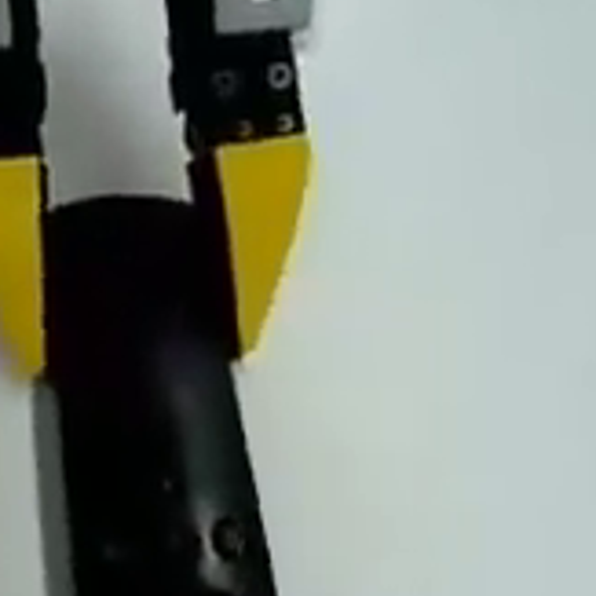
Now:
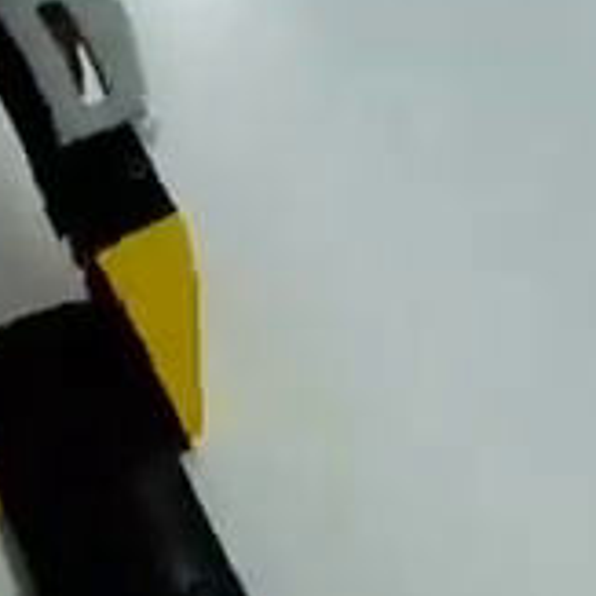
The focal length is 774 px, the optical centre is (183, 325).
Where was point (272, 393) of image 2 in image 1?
[323, 332]
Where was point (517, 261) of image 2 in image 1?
[571, 280]
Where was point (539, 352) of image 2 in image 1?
[569, 373]
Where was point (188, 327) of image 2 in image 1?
[279, 246]
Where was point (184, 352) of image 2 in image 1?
[266, 268]
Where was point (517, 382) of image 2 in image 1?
[543, 394]
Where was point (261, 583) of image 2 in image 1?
[273, 512]
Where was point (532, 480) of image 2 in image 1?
[533, 489]
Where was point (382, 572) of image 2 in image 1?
[384, 533]
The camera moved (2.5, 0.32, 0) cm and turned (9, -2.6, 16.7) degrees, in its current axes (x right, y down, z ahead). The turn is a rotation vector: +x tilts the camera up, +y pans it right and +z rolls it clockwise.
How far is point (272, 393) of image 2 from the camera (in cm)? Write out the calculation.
In image 1: (323, 332)
Lens distortion: small
Without the rotation = (323, 332) rotated by (-9, 2.6, -16.7) degrees = (375, 407)
Shift in x = 375 - 272 = 103 px
Pixels from centre = 375 - 183 = 192 px
Depth = (focal length · move right - pixels from centre · move ahead) / shift = (774 · 2.5 - 192 · 0) / 103 = (1935 - 0) / 103 = 1935 / 103 = 18.8 cm
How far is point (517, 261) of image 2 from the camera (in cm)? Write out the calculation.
In image 1: (571, 280)
Lens distortion: too large to triangulate
Estimated depth ≈ 20.3 cm
